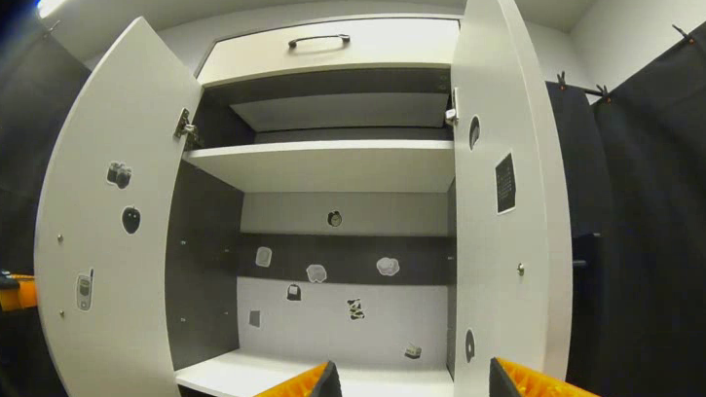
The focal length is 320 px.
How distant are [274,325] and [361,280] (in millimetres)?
224

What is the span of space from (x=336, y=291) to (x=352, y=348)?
0.141 m

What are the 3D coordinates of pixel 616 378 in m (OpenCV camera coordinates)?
(0.818, 0.653, 0.563)

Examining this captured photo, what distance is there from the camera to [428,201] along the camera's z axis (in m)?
0.648

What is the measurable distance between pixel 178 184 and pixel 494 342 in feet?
1.695

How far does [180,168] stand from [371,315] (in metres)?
0.481

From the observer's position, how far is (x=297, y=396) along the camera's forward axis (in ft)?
0.340

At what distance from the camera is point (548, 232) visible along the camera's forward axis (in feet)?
0.358

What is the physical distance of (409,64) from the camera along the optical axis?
1.581 feet

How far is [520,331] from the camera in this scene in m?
0.125

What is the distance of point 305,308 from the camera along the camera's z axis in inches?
24.08

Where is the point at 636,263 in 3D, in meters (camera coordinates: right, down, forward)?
(0.876, 0.216, 0.657)

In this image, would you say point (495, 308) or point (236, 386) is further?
point (236, 386)

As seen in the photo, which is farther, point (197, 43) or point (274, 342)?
point (197, 43)

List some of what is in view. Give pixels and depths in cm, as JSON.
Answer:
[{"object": "dark handle", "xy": [347, 39], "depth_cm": 52.6}, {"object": "back panel", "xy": [329, 303], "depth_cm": 61.0}, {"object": "white shoe cabinet", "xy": [329, 165], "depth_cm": 51.7}]

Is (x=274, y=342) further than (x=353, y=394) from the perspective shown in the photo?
Yes

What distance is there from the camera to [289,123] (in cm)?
70.8

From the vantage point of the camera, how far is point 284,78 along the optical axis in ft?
1.754
